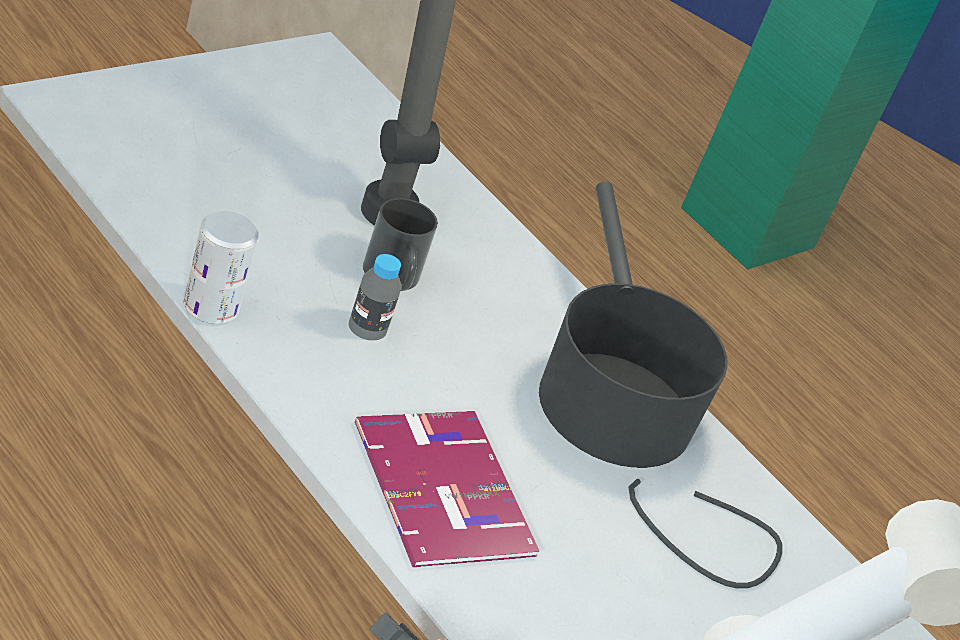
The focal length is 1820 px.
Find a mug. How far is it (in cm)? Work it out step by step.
Location: (403, 238)
Endpoints: (372, 233), (428, 252)
Apparent size = sqrt((428 - 372)**2 + (252 - 233)**2) = 59 px
True size ~ 7.2 cm
Distance = focal length * true size / apparent size = 1820 * 7.2 / 59 = 222.1 cm
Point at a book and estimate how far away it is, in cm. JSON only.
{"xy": [445, 488], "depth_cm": 200.5}
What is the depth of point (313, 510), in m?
2.904
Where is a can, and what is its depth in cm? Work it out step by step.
Location: (220, 267)
Endpoints: (206, 322), (234, 212)
Apparent size = sqrt((234 - 206)**2 + (322 - 212)**2) = 114 px
True size ~ 13.4 cm
Distance = focal length * true size / apparent size = 1820 * 13.4 / 114 = 213.9 cm
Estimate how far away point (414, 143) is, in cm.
226.9
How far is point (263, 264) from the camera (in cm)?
222.4
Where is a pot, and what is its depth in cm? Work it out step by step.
Location: (636, 357)
Endpoints: (567, 310), (726, 356)
Apparent size = sqrt((726 - 567)**2 + (356 - 310)**2) = 166 px
True size ~ 19.5 cm
Distance = focal length * true size / apparent size = 1820 * 19.5 / 166 = 213.8 cm
